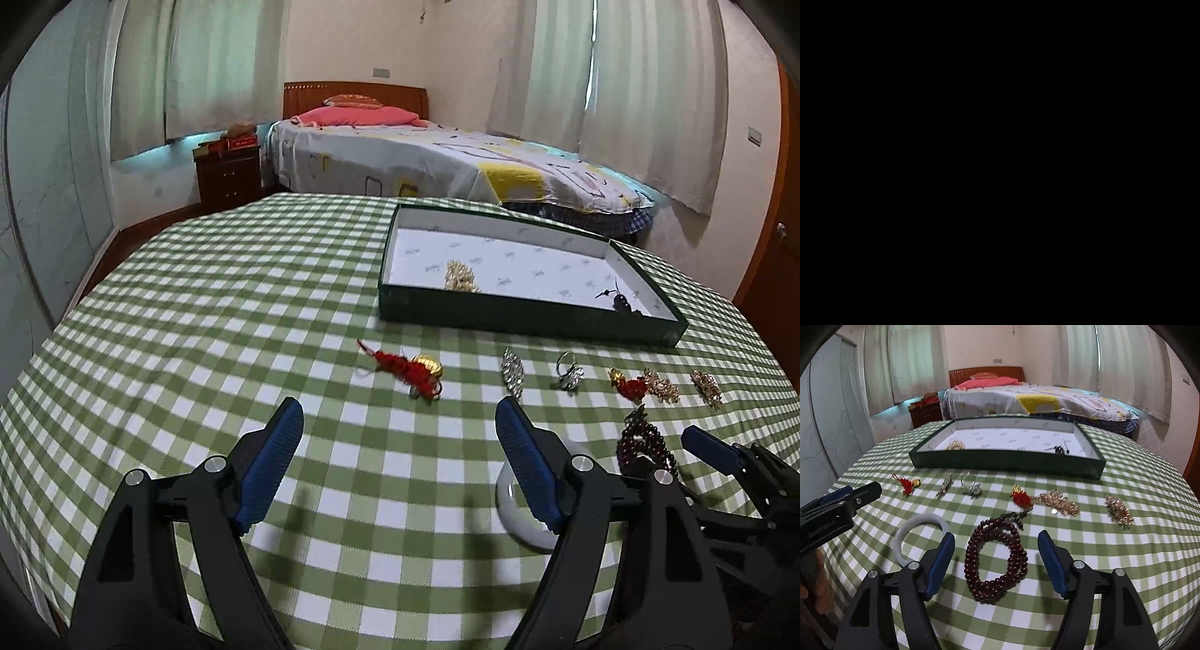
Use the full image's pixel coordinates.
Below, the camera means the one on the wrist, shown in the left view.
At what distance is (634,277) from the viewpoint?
322 millimetres

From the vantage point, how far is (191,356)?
7.66 inches

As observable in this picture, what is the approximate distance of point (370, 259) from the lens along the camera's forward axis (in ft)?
1.074

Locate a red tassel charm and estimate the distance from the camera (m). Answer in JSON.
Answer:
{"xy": [411, 370], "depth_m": 0.195}

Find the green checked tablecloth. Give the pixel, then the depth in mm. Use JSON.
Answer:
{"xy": [200, 300], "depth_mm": 251}

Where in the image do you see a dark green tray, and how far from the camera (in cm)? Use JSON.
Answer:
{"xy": [525, 313], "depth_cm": 22.6}

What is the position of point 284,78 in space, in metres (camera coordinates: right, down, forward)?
(-0.847, -1.775, 1.592)

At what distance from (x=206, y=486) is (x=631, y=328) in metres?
0.315

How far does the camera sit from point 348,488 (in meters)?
0.138

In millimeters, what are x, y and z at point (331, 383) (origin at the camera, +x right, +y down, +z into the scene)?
(-45, 39, 192)

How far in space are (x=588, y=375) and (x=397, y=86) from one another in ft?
9.554

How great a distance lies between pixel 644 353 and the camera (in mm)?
232

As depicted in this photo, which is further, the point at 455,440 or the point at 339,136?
the point at 339,136

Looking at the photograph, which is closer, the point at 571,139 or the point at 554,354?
the point at 554,354

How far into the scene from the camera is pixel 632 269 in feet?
1.075

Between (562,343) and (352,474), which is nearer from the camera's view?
(352,474)

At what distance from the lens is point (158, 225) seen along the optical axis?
1.697m

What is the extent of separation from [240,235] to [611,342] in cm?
45.7

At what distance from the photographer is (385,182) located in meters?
0.820

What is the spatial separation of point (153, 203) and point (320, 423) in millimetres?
2542
